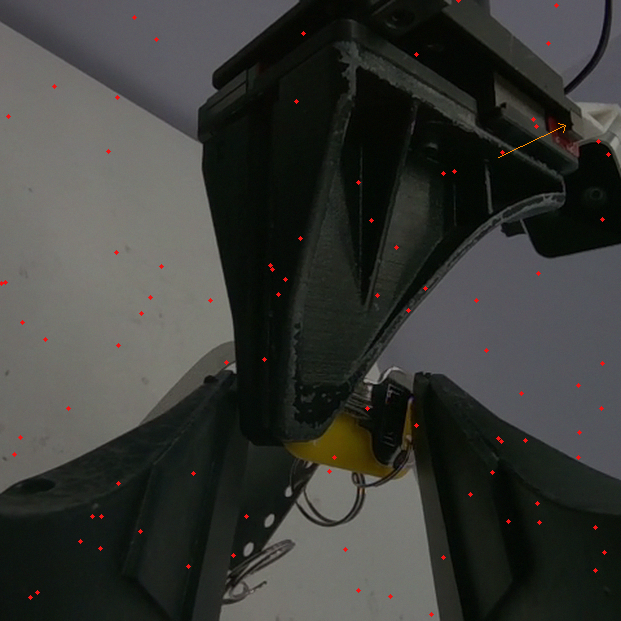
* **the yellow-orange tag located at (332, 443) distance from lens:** 12.8 centimetres
